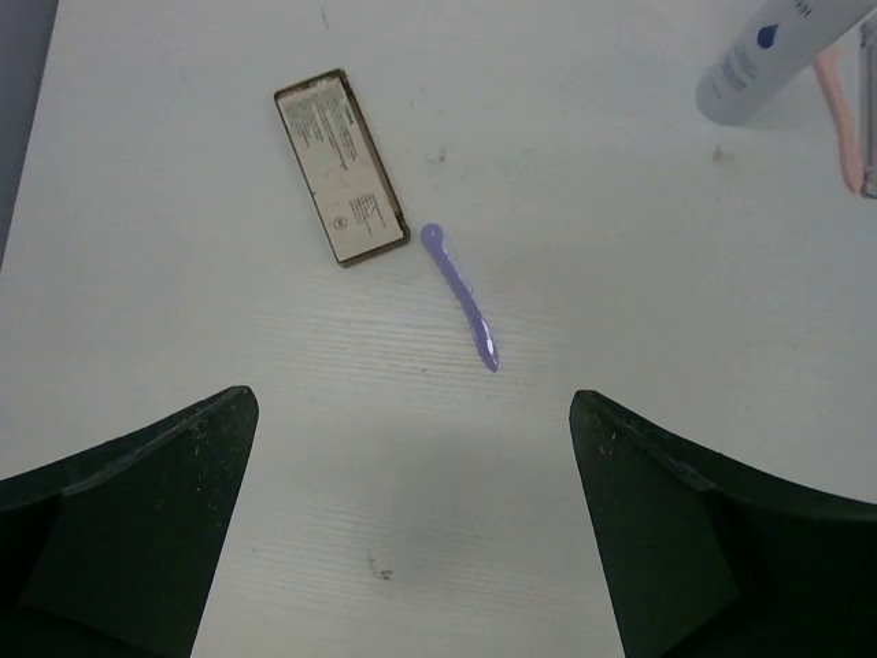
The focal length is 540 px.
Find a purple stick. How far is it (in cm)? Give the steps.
Pixel: (459, 295)
Opposite edges: (426, 224), (498, 368)
Size in the image = sqrt((498 - 426)^2 + (368 - 224)^2) = 161 px
True size ≈ 10.6 cm
Depth = focal length * true size / size in the image = 540 * 10.6 / 161 = 35.6 cm
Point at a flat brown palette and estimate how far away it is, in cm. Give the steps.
Pixel: (340, 166)
Opposite edges: (306, 79), (376, 253)
Size in the image = sqrt((376 - 306)^2 + (253 - 79)^2) = 188 px
True size ≈ 13.0 cm
Depth = focal length * true size / size in the image = 540 * 13.0 / 188 = 37.3 cm
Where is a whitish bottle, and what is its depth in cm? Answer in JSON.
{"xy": [761, 62], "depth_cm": 30.6}
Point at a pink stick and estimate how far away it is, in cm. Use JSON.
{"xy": [839, 110], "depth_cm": 36.3}
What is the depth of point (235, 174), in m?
0.364
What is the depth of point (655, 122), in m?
0.366
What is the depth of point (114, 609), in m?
0.084
